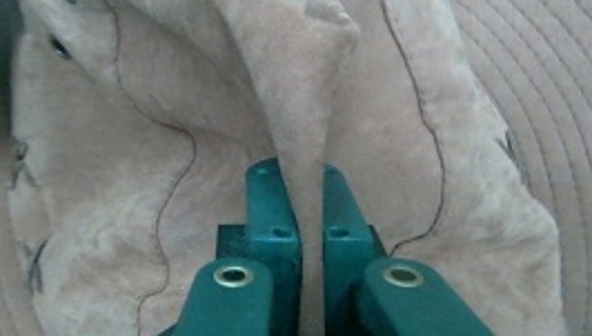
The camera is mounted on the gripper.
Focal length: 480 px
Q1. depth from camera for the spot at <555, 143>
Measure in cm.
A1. ~19.6 centimeters

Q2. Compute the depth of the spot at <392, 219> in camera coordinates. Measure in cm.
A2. ~12.7 centimeters

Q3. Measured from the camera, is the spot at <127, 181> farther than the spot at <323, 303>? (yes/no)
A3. yes

